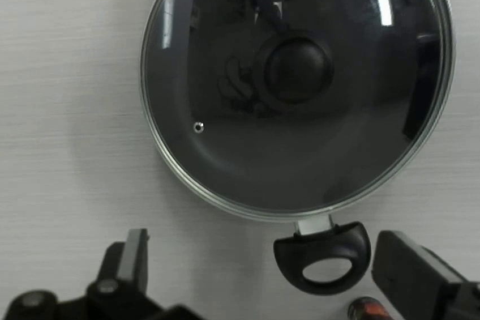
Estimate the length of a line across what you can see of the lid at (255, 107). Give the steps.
Physical size ~ 24.7 cm
Edges: (144, 107), (442, 107)
Size in the image = 442 - 144 = 298 px
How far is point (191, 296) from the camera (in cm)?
51.6
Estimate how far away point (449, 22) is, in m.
0.318
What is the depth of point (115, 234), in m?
0.510
